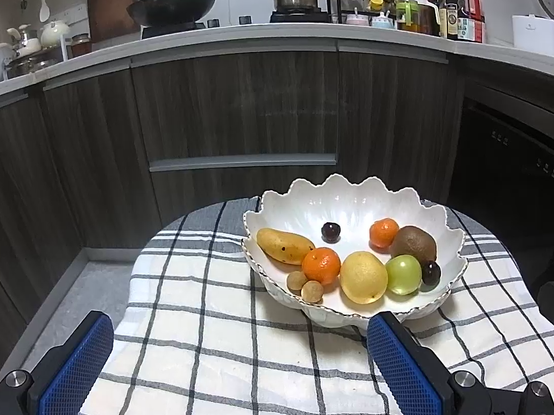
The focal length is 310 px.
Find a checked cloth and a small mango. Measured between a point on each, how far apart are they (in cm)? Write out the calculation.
Checked cloth: pixel (244, 413), depth ≈ 23.9 cm
Small mango: pixel (284, 245), depth ≈ 37.0 cm
Gap in the image plane ≈ 15.0 cm
Depth gap = 37.0 - 23.9 = 13.1 cm
Total distance = √(gap in the image plane² + depth gap²) = √(15.0² + 13.1²) = 19.9 cm
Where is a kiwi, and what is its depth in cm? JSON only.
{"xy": [414, 243], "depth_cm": 33.7}
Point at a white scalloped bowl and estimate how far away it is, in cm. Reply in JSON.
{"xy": [350, 201], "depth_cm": 46.2}
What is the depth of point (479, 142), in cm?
64.5
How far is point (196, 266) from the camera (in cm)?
42.3
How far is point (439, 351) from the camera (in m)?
0.261
